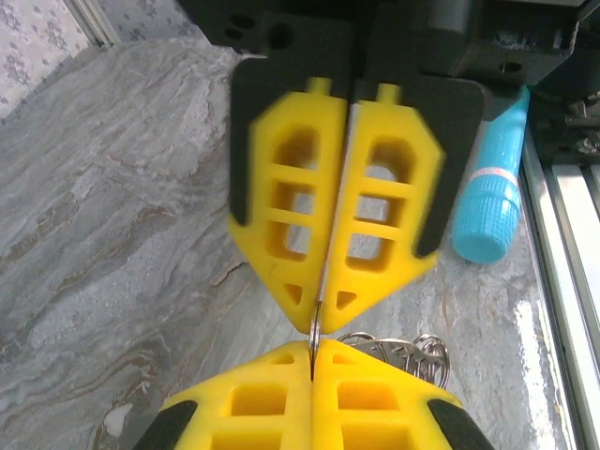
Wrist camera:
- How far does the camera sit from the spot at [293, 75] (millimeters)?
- about 79 mm
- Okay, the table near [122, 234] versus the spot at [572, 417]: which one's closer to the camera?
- the spot at [572, 417]
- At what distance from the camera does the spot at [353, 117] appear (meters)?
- about 0.082 m
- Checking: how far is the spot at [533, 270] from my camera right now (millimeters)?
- about 270 mm
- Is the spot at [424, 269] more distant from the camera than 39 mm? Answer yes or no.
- yes
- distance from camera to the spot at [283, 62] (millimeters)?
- about 79 mm
